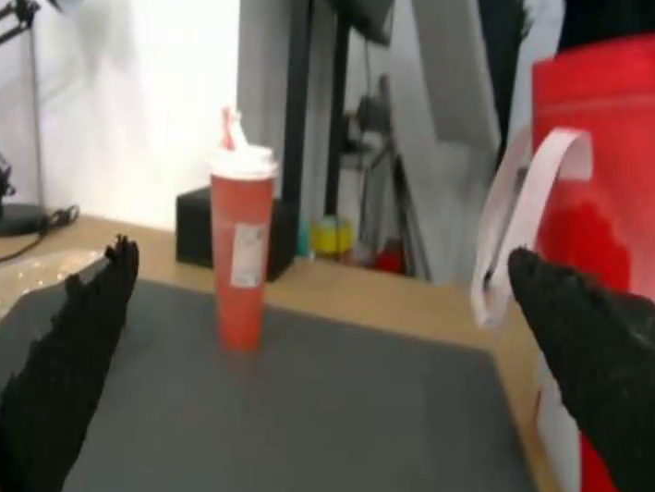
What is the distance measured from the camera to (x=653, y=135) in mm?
272

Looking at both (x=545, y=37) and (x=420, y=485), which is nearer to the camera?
(x=420, y=485)

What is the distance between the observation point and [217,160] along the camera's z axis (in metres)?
0.522

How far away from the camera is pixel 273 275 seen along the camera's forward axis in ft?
2.622

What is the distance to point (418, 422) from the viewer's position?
0.488 m

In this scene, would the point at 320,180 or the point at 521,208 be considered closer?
the point at 521,208

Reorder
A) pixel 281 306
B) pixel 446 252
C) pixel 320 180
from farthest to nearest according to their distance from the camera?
pixel 446 252, pixel 320 180, pixel 281 306

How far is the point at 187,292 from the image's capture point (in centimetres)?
70.7

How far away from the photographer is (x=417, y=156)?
121.95 inches

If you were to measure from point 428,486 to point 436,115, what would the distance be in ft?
6.317

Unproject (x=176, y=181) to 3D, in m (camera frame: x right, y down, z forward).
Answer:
(-0.339, -0.108, 0.985)

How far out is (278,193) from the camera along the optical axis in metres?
1.161

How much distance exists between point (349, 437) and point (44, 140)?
0.996m

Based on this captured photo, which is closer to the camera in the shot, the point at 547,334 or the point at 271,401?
the point at 547,334

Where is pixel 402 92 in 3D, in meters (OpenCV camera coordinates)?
(0.488, -0.764, 3.049)

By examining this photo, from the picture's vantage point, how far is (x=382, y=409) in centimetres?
50.0

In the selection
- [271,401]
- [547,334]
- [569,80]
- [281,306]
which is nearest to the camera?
[547,334]

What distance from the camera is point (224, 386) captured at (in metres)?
0.498

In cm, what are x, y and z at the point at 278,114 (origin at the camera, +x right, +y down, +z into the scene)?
(-12.6, -25.0, 113.8)

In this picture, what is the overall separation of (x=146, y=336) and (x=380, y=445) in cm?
31.9

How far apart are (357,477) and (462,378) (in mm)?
226

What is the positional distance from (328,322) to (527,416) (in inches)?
10.89

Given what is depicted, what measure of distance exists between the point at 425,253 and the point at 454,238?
232mm
